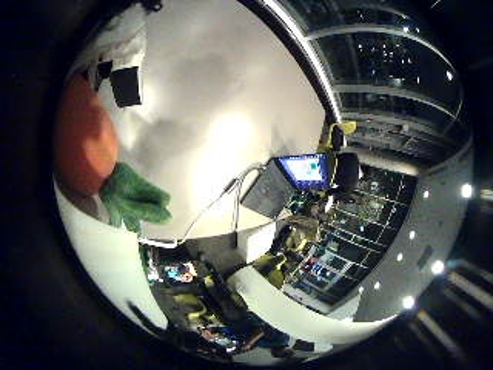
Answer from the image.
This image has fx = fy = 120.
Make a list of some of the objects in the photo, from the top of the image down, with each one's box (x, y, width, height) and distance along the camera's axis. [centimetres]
laptop: [242, 154, 94, 65]; 56.3 cm
white cable: [231, 174, 15, 59]; 46.3 cm
yellow chair: [291, 239, 17, 14]; 233.6 cm

